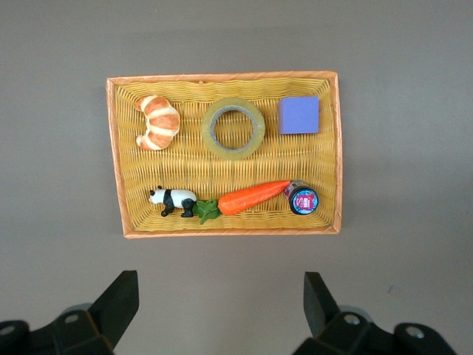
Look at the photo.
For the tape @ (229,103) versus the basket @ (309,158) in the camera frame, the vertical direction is up.
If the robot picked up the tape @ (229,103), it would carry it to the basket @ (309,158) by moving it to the right in the frame.
